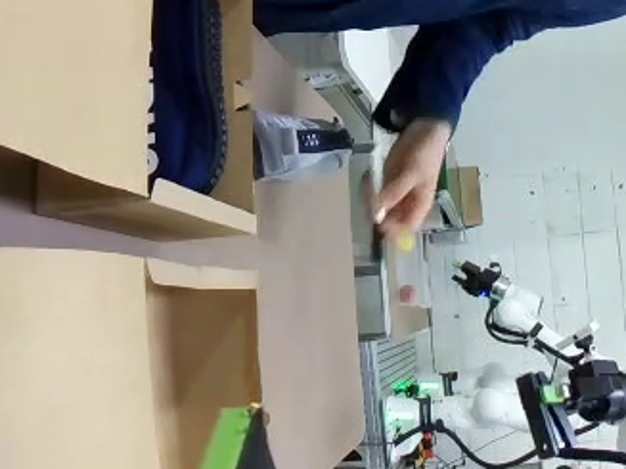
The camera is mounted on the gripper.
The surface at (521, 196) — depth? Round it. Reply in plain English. Close to 349 cm.
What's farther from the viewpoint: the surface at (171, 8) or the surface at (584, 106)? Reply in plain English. The surface at (584, 106), it's more distant.
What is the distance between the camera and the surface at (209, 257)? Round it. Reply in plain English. Somewhere near 67 cm.
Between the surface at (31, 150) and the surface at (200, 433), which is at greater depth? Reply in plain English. The surface at (200, 433), by depth.
